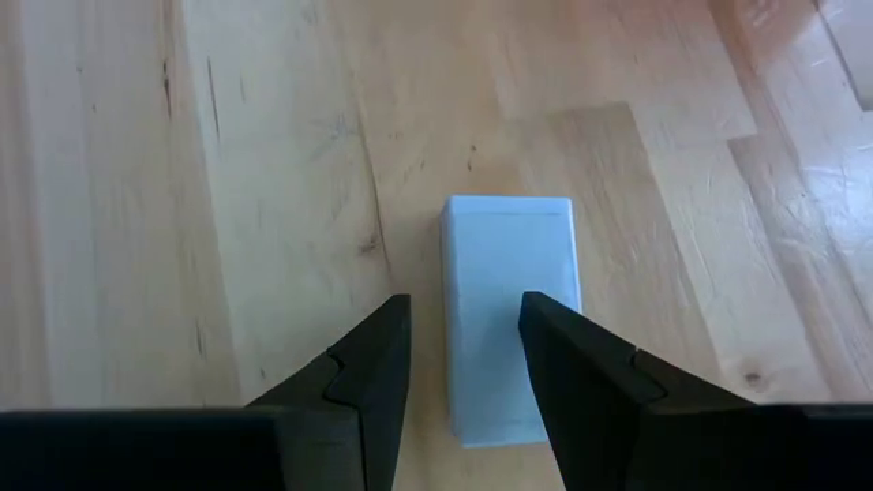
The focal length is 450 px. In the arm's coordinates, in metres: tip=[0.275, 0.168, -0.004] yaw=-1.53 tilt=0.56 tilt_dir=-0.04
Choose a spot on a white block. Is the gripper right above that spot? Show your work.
White block: pixel (508, 233)
Spot straight below the gripper: (478, 321)
Error right in the image ≈ 0.008 m
Error up in the image ≈ 0.022 m
Image right, in the arm's axes = (cos(yaw), sin(yaw)) = (cos(-1.53), sin(-1.53)) = (0.041, -0.999)
Image up, in the arm's axes = (-sin(yaw), cos(yaw)) = (0.999, 0.041)
Move = error right · image right + error up · image up = 0.008 · (0.041, -0.999) + 0.022 · (0.999, 0.041) = (0.022, -0.007) m
New position = tip + move = (0.275, 0.168) + (0.022, -0.007) = (0.297, 0.161) m
Distance to move = √(0.022² + (-0.007)²) = 0.023 m
Lined up (within 0.02 m)? 0.023 ≥ 0.02, so no
